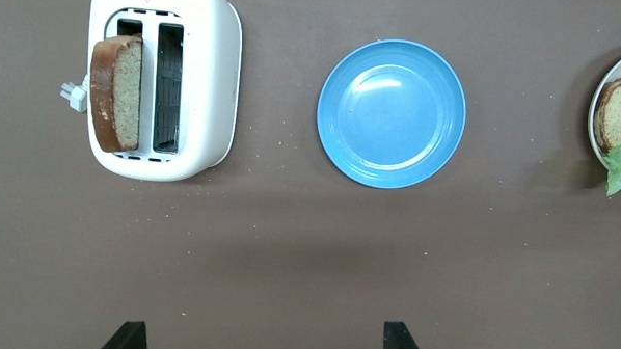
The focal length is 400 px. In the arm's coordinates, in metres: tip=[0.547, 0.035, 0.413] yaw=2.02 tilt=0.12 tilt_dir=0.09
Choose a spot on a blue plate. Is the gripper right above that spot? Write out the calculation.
Blue plate: pixel (390, 115)
Going straight down, the gripper lands at: (297, 163)
Gap right in the image ≈ 0.132 m
Gap up in the image ≈ 0.065 m
Image right, in the arm's axes = (cos(yaw), sin(yaw)) = (cos(2.02), sin(2.02)) = (-0.434, 0.901)
Image up, in the arm's axes = (-sin(yaw), cos(yaw)) = (-0.901, -0.434)
Move = gap right × image right + gap up × image up = 0.132 × (-0.434, 0.901) + 0.065 × (-0.901, -0.434) = (-0.116, 0.091) m
Target = tip + move = (0.547, 0.035) + (-0.116, 0.091) = (0.431, 0.126) m
Length of the move = √((-0.116)² + 0.091²) = 0.147 m
Lined up (within 0.02 m)? 0.147 ≥ 0.02, so no
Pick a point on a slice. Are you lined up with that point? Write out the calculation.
Slice: pixel (116, 54)
Going straight down, the gripper lands at: (297, 163)
Gap right in the image ≈ -0.144 m
Gap up in the image ≈ 0.133 m
Image right, in the arm's axes = (cos(yaw), sin(yaw)) = (cos(2.02), sin(2.02)) = (-0.434, 0.901)
Image up, in the arm's axes = (-sin(yaw), cos(yaw)) = (-0.901, -0.434)
Move = gap right × image right + gap up × image up = -0.144 × (-0.434, 0.901) + 0.133 × (-0.901, -0.434) = (-0.057, -0.187) m
Target = tip + move = (0.547, 0.035) + (-0.057, -0.187) = (0.490, -0.152) m
Length of the move = √((-0.057)² + (-0.187)²) = 0.195 m
Lined up (within 0.02 m)? 0.195 ≥ 0.02, so no
